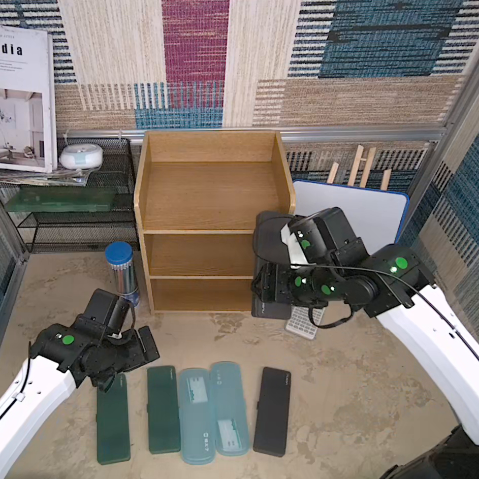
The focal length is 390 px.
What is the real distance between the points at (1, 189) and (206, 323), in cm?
69.2
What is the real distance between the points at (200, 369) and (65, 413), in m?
0.337
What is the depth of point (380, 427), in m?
0.875
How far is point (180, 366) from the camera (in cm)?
97.2
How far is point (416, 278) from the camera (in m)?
0.456
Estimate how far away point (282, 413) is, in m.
0.872
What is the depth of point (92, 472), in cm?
81.9
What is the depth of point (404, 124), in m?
0.965
